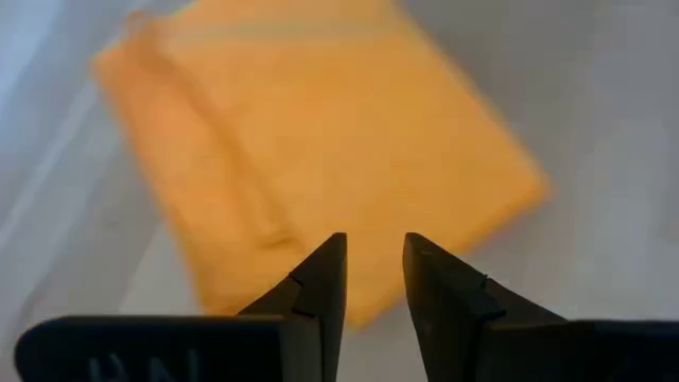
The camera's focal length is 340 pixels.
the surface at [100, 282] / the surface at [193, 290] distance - 5 centimetres
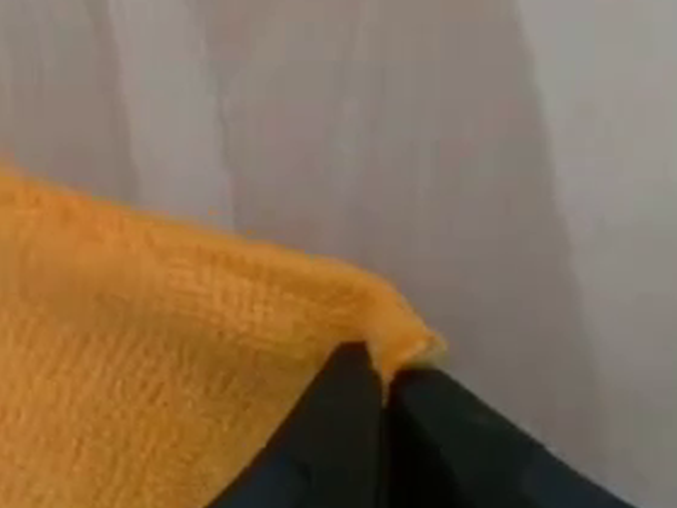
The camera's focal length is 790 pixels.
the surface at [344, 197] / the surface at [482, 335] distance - 3 centimetres
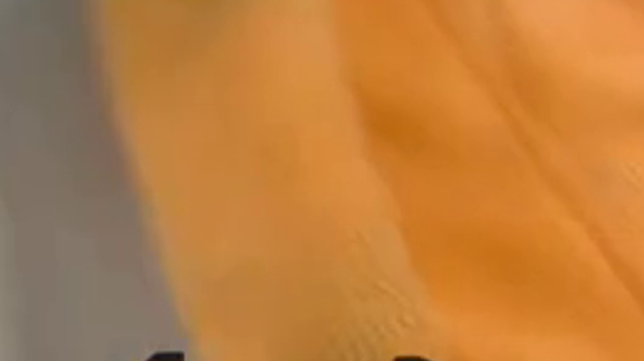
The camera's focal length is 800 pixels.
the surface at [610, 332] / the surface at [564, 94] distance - 5 centimetres
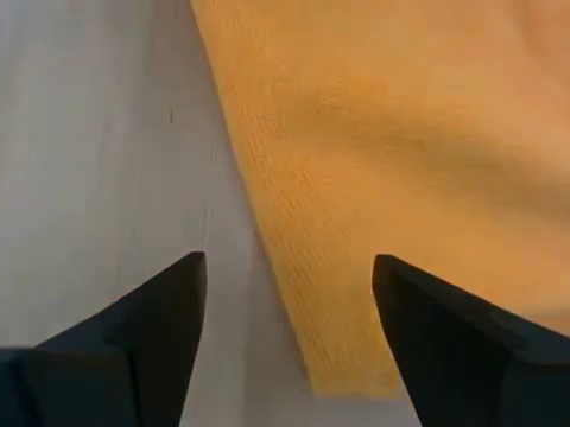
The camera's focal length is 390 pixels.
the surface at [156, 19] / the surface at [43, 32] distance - 5 centimetres
